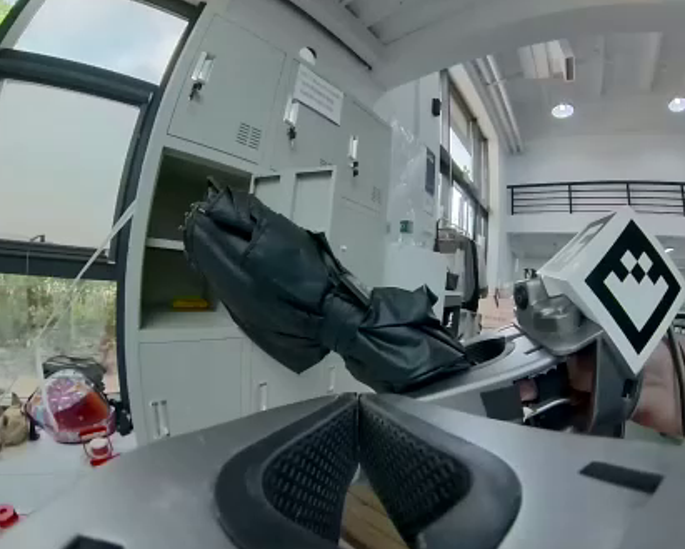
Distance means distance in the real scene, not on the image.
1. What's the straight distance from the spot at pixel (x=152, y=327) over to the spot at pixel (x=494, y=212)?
6433 millimetres
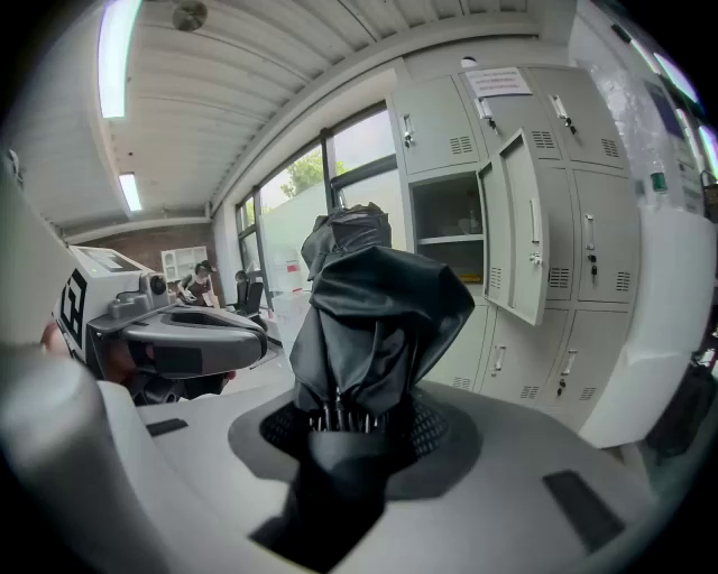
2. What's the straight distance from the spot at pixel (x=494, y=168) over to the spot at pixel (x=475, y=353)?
601 millimetres
